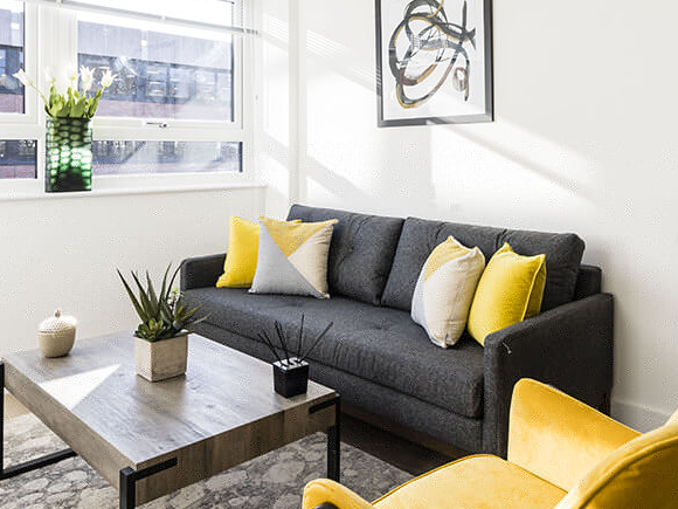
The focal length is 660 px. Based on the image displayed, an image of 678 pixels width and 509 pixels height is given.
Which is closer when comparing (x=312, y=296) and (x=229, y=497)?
(x=229, y=497)

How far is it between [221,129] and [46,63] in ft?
3.78

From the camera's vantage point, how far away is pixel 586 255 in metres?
2.97

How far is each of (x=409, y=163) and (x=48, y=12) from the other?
2.07 meters

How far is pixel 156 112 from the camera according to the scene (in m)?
3.97

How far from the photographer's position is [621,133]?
2778 mm

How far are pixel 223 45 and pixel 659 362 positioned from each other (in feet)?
10.3

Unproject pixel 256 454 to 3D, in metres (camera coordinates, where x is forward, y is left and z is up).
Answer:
(1.88, 0.23, -0.57)

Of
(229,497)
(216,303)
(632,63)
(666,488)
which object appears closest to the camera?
(666,488)

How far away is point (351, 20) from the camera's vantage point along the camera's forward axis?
12.6ft

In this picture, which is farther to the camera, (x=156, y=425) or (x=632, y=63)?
(x=632, y=63)

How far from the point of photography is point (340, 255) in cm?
352

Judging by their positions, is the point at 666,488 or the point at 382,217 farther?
the point at 382,217

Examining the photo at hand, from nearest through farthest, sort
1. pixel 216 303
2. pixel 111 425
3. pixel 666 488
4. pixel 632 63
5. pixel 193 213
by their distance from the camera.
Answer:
pixel 666 488
pixel 111 425
pixel 632 63
pixel 216 303
pixel 193 213

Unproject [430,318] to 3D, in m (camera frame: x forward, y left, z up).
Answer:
(2.67, -0.37, -0.26)

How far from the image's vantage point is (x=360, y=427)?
9.72ft

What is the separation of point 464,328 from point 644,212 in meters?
0.89

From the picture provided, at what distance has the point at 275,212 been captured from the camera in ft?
14.2

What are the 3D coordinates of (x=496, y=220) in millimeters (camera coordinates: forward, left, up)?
(3269, -769, 167)

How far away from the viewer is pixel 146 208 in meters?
3.81

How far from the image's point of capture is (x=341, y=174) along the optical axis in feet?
13.0

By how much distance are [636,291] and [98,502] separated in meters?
2.24

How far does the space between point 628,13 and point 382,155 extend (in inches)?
56.7
